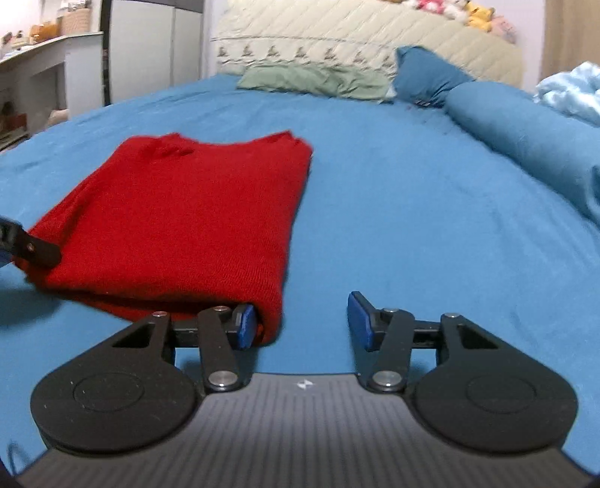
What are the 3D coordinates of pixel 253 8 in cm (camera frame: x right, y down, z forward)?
(-28.3, -129.5, 114.7)

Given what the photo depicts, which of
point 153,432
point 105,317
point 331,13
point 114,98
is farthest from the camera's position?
point 331,13

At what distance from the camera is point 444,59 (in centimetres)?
108.7

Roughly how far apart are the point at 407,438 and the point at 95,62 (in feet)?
4.032

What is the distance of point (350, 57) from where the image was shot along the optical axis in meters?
1.192

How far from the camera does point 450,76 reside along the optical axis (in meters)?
1.064

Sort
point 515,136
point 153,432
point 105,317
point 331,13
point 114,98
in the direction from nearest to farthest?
point 153,432 → point 105,317 → point 515,136 → point 114,98 → point 331,13

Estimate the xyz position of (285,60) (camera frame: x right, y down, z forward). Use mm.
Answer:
(-94, -929, 1234)

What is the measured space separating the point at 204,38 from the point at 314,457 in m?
1.912

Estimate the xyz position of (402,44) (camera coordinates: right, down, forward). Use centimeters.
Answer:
(51.7, -101.8, 112.7)

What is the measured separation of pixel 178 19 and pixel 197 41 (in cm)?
27.7

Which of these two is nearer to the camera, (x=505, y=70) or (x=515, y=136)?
(x=515, y=136)

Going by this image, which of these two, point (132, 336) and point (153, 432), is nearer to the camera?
point (153, 432)

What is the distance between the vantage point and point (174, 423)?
0.041 metres

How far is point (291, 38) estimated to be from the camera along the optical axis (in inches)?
46.90

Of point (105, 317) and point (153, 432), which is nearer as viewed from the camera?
point (153, 432)

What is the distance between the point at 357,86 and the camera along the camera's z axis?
39.73 inches

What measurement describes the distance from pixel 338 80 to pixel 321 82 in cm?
7.4

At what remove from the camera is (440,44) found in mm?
1093

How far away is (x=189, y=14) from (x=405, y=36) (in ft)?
4.139

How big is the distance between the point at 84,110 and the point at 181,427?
113.6 cm

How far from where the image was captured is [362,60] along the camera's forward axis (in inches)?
46.82

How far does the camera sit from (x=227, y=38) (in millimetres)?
1222
